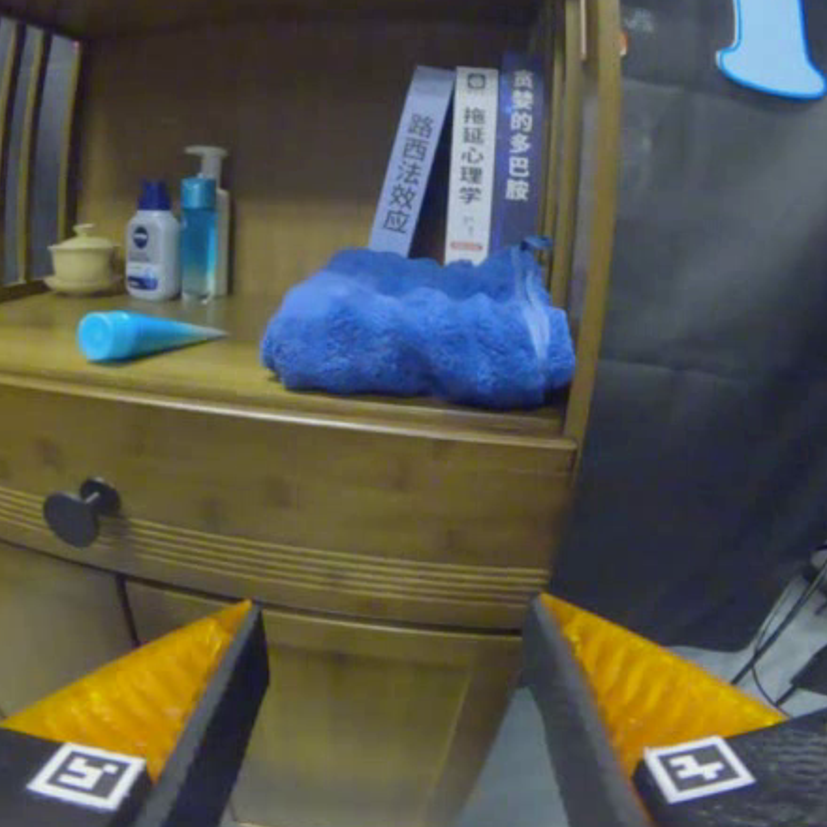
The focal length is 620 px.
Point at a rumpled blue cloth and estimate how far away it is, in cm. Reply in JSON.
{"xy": [421, 327], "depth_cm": 31.0}
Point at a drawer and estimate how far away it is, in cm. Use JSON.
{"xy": [239, 489], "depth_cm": 33.3}
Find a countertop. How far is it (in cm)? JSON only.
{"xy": [29, 339], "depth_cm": 41.5}
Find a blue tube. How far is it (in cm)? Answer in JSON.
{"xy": [141, 333], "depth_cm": 37.6}
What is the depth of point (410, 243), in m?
0.50
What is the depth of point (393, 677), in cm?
37.1
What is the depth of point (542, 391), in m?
0.31
